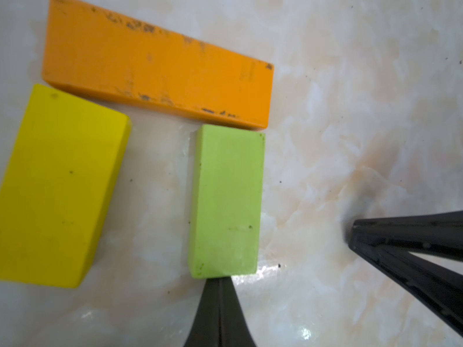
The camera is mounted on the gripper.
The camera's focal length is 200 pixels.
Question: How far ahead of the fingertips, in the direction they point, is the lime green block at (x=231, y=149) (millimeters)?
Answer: 16mm

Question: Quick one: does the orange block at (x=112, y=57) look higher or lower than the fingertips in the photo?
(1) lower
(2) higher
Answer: (2) higher

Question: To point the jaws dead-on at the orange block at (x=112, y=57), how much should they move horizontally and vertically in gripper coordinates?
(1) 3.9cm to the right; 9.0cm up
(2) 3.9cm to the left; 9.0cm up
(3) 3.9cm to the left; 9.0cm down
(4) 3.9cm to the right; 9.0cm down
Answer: (2) 3.9cm to the left; 9.0cm up

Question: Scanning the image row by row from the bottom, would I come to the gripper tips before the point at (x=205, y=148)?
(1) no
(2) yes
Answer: (2) yes

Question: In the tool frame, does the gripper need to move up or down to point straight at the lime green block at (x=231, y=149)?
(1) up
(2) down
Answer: (1) up

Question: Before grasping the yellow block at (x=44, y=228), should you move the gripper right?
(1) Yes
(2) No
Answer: (2) No

